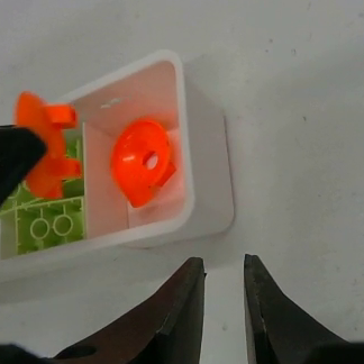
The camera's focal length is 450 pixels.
Out of the small orange lego located at 47,143 and the rounded orange lego located at 144,161, closest to the camera is the small orange lego.
A grasp on the rounded orange lego located at 144,161 requires a jaw opening of about 5 centimetres.
From the small orange lego located at 47,143 to the rounded orange lego located at 144,161 it is 10 centimetres.
